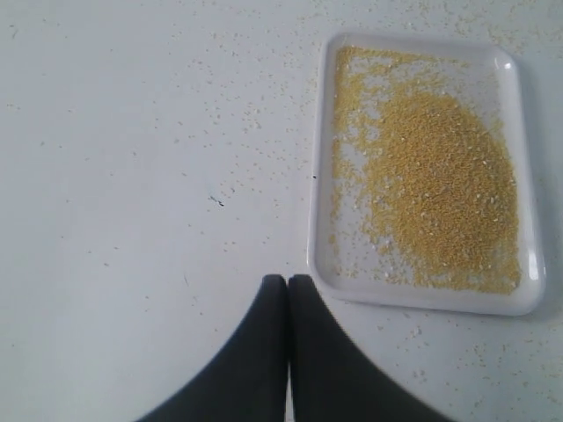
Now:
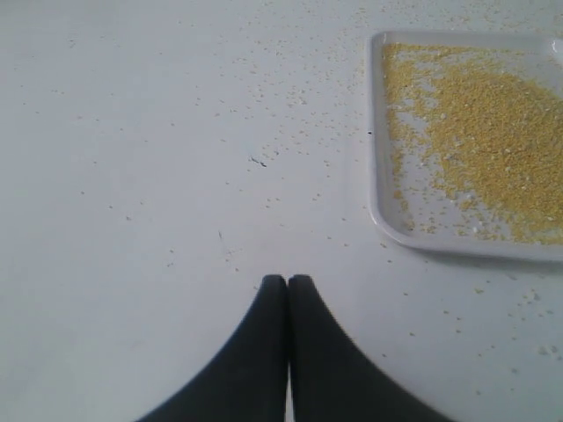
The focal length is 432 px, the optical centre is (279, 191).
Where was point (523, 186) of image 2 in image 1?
[431, 232]
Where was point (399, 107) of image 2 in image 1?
[344, 138]
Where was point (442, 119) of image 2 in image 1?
[379, 154]
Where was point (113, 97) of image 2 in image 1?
[73, 114]
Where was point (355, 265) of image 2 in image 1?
hidden
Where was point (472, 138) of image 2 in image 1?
[401, 179]
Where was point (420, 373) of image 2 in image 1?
hidden
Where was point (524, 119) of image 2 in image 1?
[448, 159]
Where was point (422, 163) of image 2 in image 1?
[356, 206]
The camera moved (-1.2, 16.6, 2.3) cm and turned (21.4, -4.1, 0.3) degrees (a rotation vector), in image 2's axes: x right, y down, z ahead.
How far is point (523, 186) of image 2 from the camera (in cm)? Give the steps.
Same point in image 1: (431, 232)
Lens distortion: small
With the camera's turn undone = (431, 232) rotated by (-21.4, 4.1, -0.3) degrees = (488, 413)
Shift in y = 413 - 186 = 227 px
Pixels from centre = 413 - 191 = 222 px
Depth = (focal length · move down - pixels from centre · move ahead) / shift = (432 · 16.6 - 222 · 2.3) / 227 = (7171.2 - 510.6) / 227 = 6660.6 / 227 = 29.3 cm
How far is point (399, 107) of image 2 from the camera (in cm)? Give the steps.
Same point in image 1: (344, 138)
Lens distortion: small
With the camera's turn undone = (344, 138) rotated by (-21.4, 4.1, -0.3) degrees = (379, 302)
Shift in y = 302 - 107 = 195 px
Pixels from centre = 302 - 191 = 111 px
Depth = (focal length · move down - pixels from centre · move ahead) / shift = (432 · 16.6 - 111 · 2.3) / 195 = (7171.2 - 255.3) / 195 = 6915.9 / 195 = 35.5 cm
